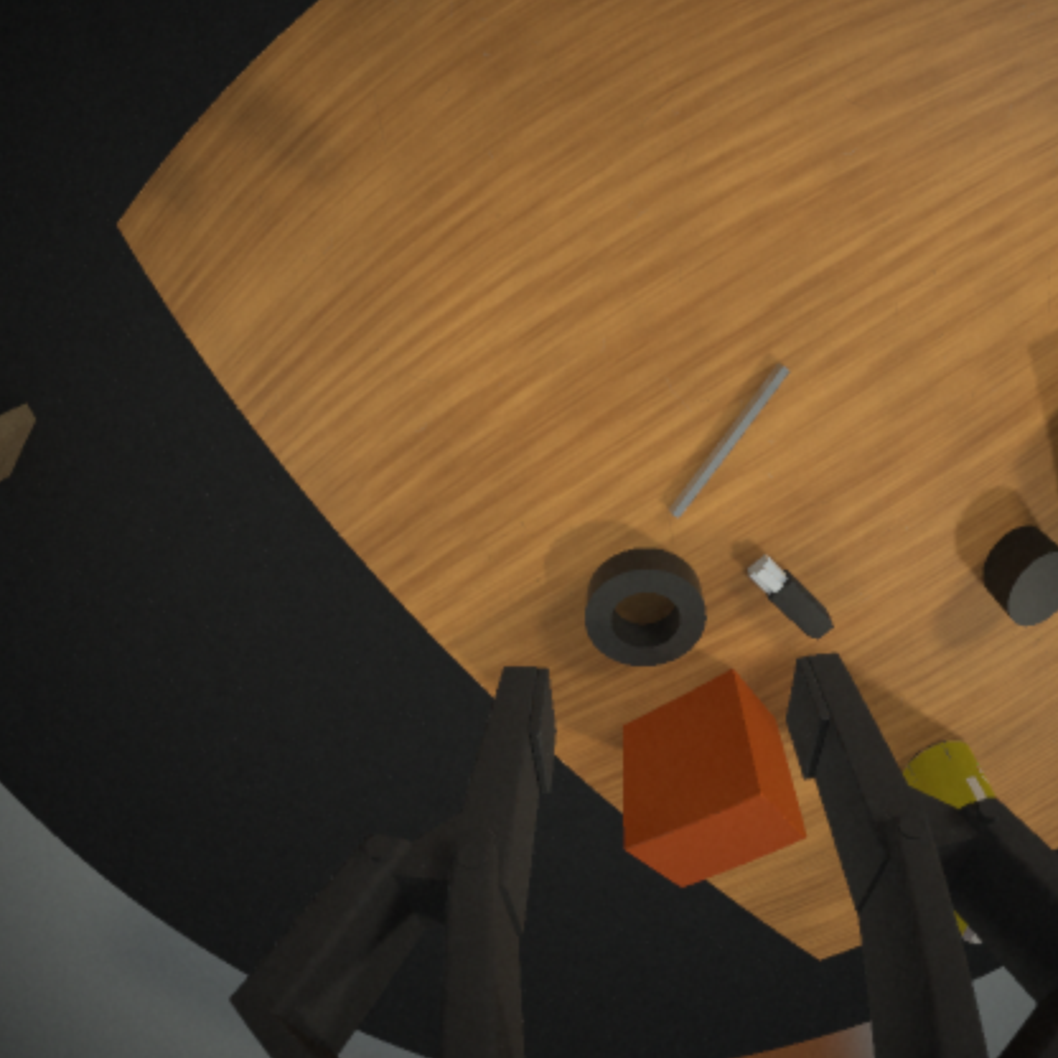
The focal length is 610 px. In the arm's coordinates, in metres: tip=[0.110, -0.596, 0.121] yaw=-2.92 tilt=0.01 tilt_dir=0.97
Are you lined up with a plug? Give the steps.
Plug: at (792, 598)
Going straight down, the gripper lands at: (646, 455)
Offset right in the image ≈ 0.069 m
Offset up in the image ≈ -0.069 m
Image right, in the arm's axes = (cos(yaw), sin(yaw)) = (cos(-2.92), sin(-2.92)) = (-0.976, -0.220)
Image up, in the arm's axes = (-sin(yaw), cos(yaw)) = (0.220, -0.976)
Move = offset right × image right + offset up × image up = 0.069 × (-0.976, -0.220) + (-0.069) × (0.220, -0.976) = (-0.083, 0.052) m
Target = tip + move = (0.110, -0.596) + (-0.083, 0.052) = (0.027, -0.544) m
Length of the move = √((-0.083)² + 0.052²) = 0.098 m
Lined up (within 0.02 m)? 0.098 ≥ 0.02, so no
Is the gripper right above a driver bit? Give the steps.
Driver bit: at (731, 441)
Going straight down, the gripper lands at: (646, 455)
Offset right in the image ≈ 0.036 m
Offset up in the image ≈ 0.008 m
Image right, in the arm's axes = (cos(yaw), sin(yaw)) = (cos(-2.92), sin(-2.92)) = (-0.976, -0.220)
Image up, in the arm's axes = (-sin(yaw), cos(yaw)) = (0.220, -0.976)
Move = offset right × image right + offset up × image up = 0.036 × (-0.976, -0.220) + 0.008 × (0.220, -0.976) = (-0.033, -0.016) m
Target = tip + move = (0.110, -0.596) + (-0.033, -0.016) = (0.077, -0.612) m
Length of the move = √((-0.033)² + (-0.016)²) = 0.037 m
Lined up (within 0.02 m)? 0.037 ≥ 0.02, so no
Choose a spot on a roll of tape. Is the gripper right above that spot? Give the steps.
Roll of tape: at (644, 637)
Going straight down, the gripper lands at: (646, 455)
Offset right in the image ≈ -0.002 m
Offset up in the image ≈ -0.089 m
Image right, in the arm's axes = (cos(yaw), sin(yaw)) = (cos(-2.92), sin(-2.92)) = (-0.976, -0.220)
Image up, in the arm's axes = (-sin(yaw), cos(yaw)) = (0.220, -0.976)
Move = offset right × image right + offset up × image up = -0.002 × (-0.976, -0.220) + (-0.089) × (0.220, -0.976) = (-0.018, 0.087) m
Target = tip + move = (0.110, -0.596) + (-0.018, 0.087) = (0.092, -0.509) m
Length of the move = √((-0.018)² + 0.087²) = 0.089 m
Lined up (within 0.02 m)? 0.089 ≥ 0.02, so no
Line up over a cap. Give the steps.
Cap: at (1028, 576)
Going straight down, the gripper lands at: (646, 455)
Offset right in the image ≈ 0.191 m
Offset up in the image ≈ -0.055 m
Image right, in the arm's axes = (cos(yaw), sin(yaw)) = (cos(-2.92), sin(-2.92)) = (-0.976, -0.220)
Image up, in the arm's axes = (-sin(yaw), cos(yaw)) = (0.220, -0.976)
Move = offset right × image right + offset up × image up = 0.191 × (-0.976, -0.220) + (-0.055) × (0.220, -0.976) = (-0.199, 0.012) m
Target = tip + move = (0.110, -0.596) + (-0.199, 0.012) = (-0.089, -0.584) m
Length of the move = √((-0.199)² + 0.012²) = 0.199 m
Lined up before the move (within 0.02 m)? 0.199 ≥ 0.02, so no
